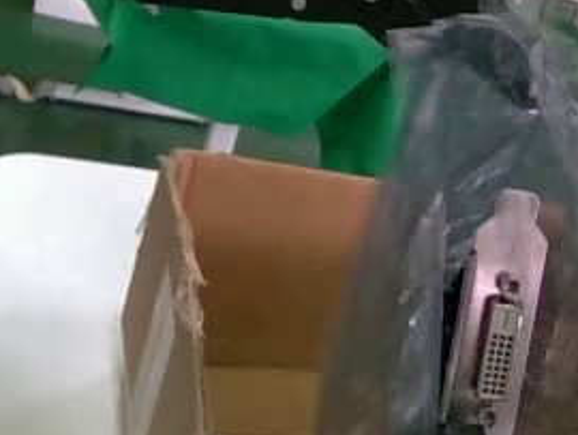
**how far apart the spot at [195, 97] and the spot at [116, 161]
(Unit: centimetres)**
94 centimetres

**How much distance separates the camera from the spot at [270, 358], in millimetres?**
618 millimetres

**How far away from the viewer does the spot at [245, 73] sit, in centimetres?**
143 centimetres

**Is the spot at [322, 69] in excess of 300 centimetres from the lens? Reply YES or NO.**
NO

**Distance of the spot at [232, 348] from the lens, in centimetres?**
61 centimetres

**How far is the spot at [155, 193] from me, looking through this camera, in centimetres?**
52 centimetres

